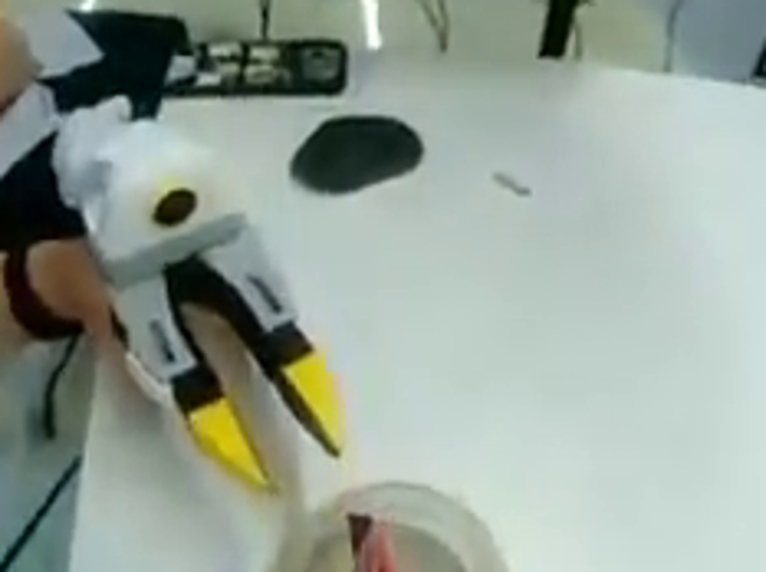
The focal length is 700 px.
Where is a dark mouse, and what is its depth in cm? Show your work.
Position in the image: (353, 152)
Edges: (294, 154), (422, 154)
Size in pixels = 422 − 294 = 128 px
Real size ≈ 9.8 cm
Distance from the camera = focal length × real size / size in pixels = 700 × 9.8 / 128 = 53.6 cm
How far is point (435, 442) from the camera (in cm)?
38.7
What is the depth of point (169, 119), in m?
0.54
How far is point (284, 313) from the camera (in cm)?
33.9
